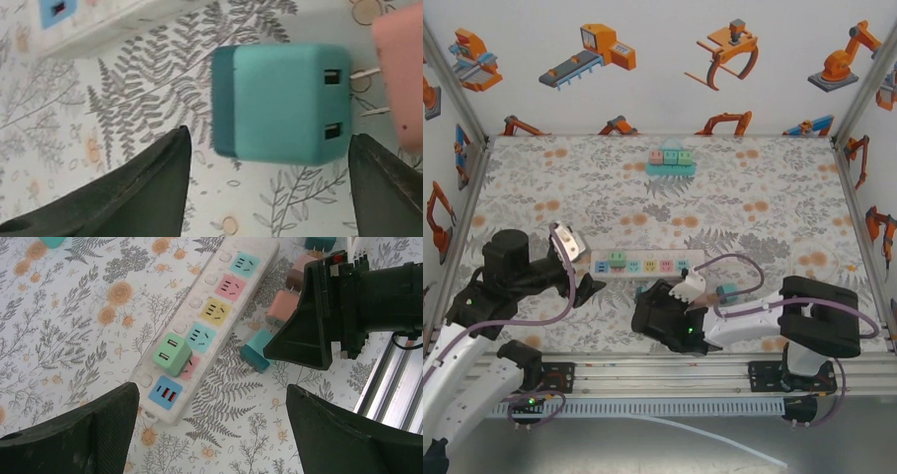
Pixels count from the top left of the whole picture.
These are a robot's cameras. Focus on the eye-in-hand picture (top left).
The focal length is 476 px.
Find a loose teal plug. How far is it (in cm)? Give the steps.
Pixel: (282, 102)
Edges: (212, 104), (351, 104)
Size in the image = 351 - 212 = 139 px
Physical size ≈ 4.9 cm
Depth = focal length × physical size / size in the image = 476 × 4.9 / 139 = 16.8 cm
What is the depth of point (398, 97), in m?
0.129
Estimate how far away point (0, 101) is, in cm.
34.4
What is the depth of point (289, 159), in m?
0.155
